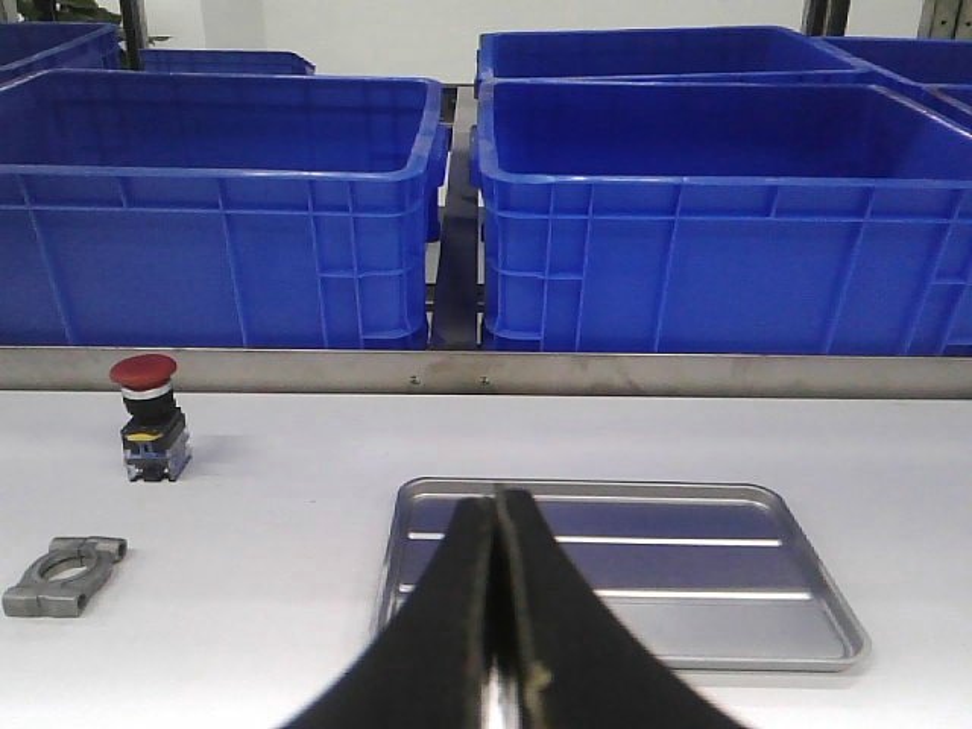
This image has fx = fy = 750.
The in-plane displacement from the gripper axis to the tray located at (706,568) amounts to 11.9 centimeters to the right and 18.7 centimeters down.
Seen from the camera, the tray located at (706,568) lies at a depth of 41.2 centimeters.
